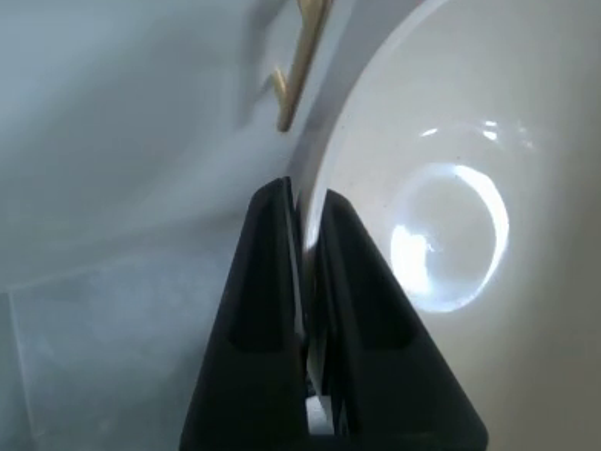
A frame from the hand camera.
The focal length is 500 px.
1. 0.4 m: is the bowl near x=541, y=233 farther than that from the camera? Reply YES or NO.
NO.
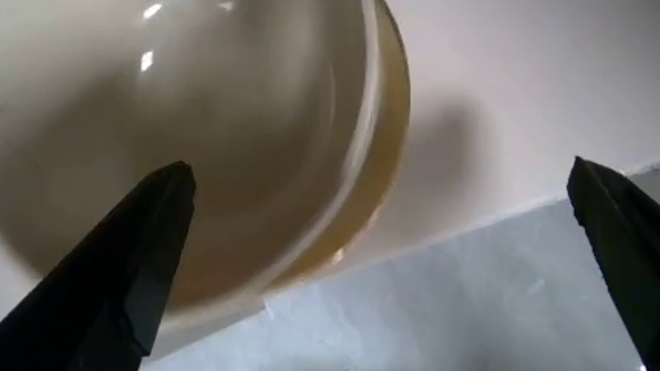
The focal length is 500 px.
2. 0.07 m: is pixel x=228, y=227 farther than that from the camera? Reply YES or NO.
YES.
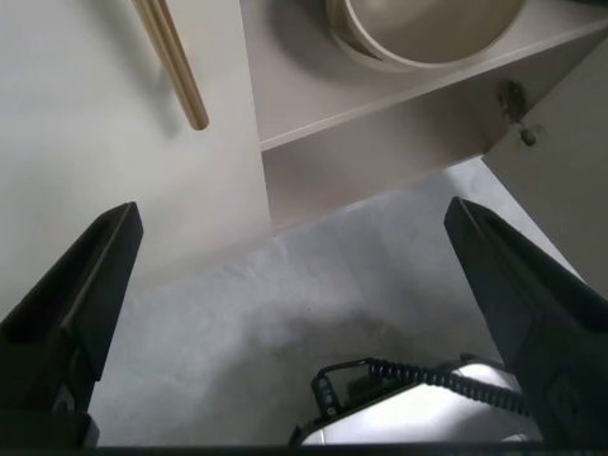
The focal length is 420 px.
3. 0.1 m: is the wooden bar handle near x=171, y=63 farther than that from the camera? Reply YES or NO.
YES.
